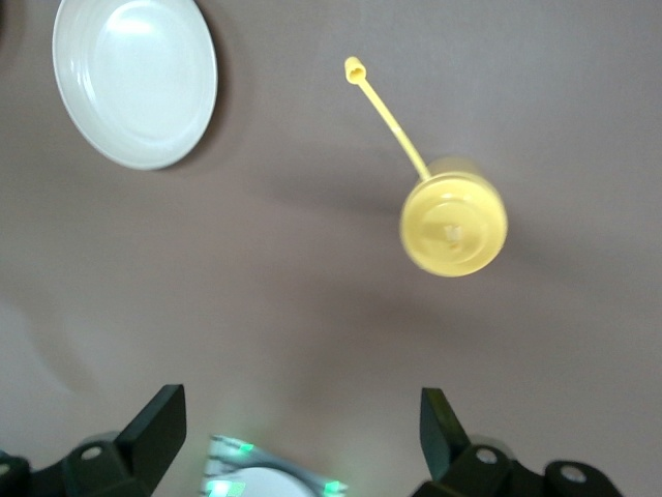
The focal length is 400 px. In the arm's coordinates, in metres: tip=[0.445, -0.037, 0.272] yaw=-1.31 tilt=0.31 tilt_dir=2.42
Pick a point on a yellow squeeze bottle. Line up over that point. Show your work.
Yellow squeeze bottle: pixel (453, 220)
Going straight down, the gripper lands at: (388, 233)
Gap right in the image: about 0.057 m
Gap up in the image: about 0.053 m
Image right, in the arm's axes = (cos(yaw), sin(yaw)) = (cos(-1.31), sin(-1.31)) = (0.258, -0.966)
Image up, in the arm's axes = (-sin(yaw), cos(yaw)) = (0.966, 0.258)
Move = gap right * image right + gap up * image up = 0.057 * (0.258, -0.966) + 0.053 * (0.966, 0.258) = (0.066, -0.041) m
Goal = tip + move = (0.445, -0.037) + (0.066, -0.041) = (0.511, -0.078) m
Length of the move = sqrt(0.066^2 + (-0.041)^2) = 0.078 m
Lined up to begin with (within 0.02 m)? 0.078 >= 0.02, so no
